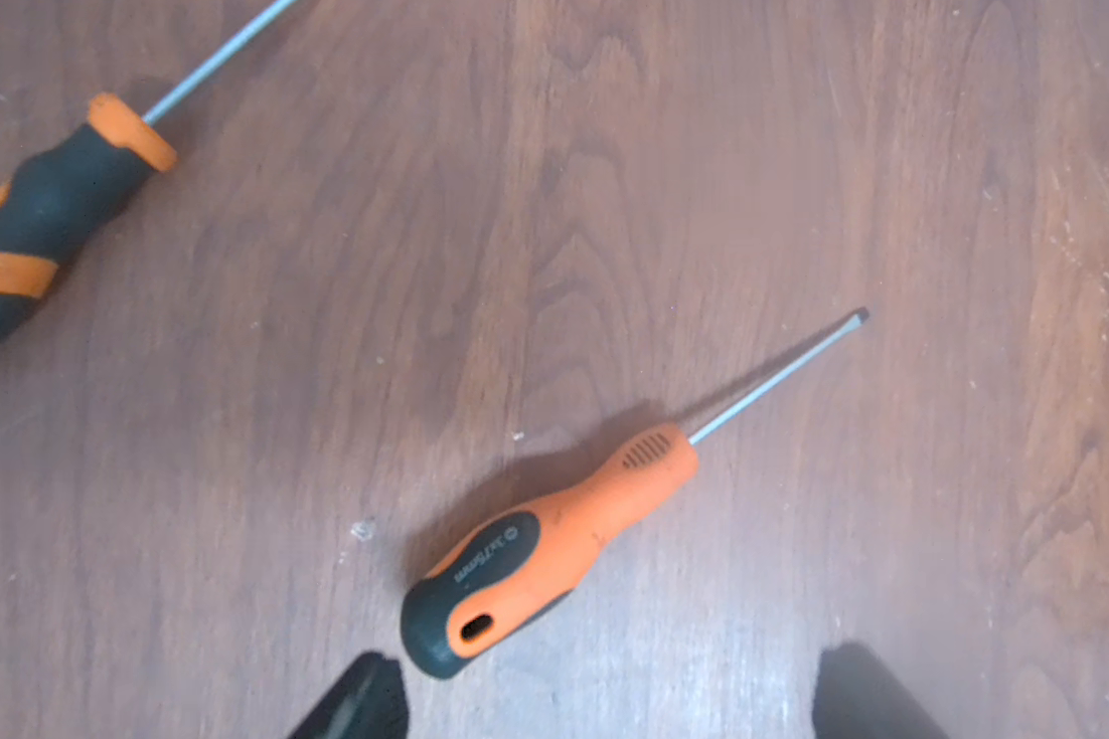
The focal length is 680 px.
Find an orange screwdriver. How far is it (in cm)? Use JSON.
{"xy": [514, 567], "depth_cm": 16.2}
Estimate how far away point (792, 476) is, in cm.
20.7
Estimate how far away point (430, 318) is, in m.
0.184
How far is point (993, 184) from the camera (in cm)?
23.0
